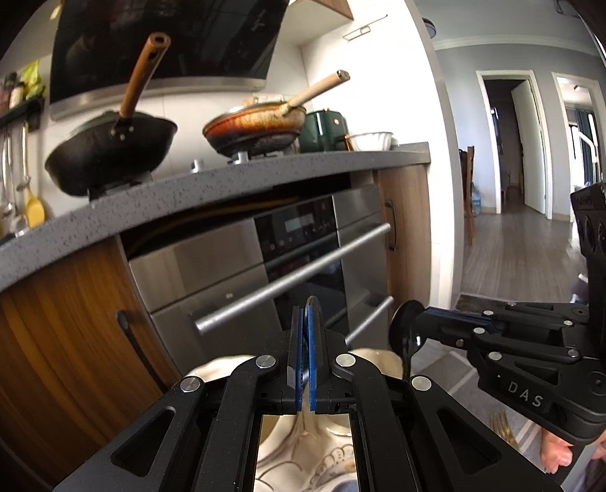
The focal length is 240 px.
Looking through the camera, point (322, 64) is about 103 centimeters away.
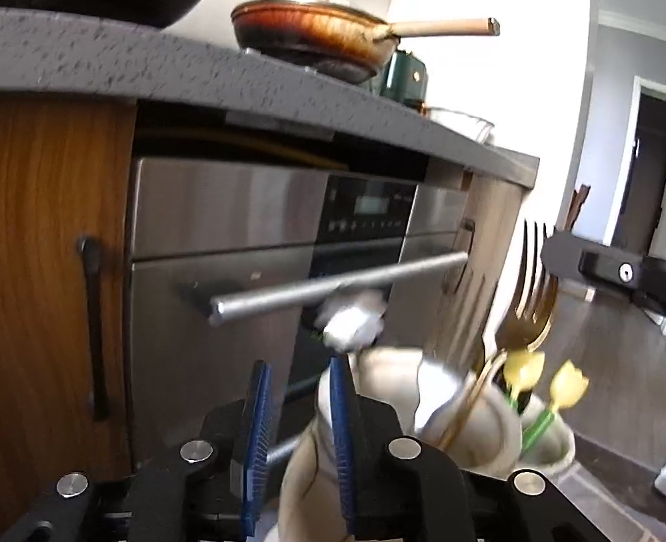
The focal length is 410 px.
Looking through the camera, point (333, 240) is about 45 centimeters away.
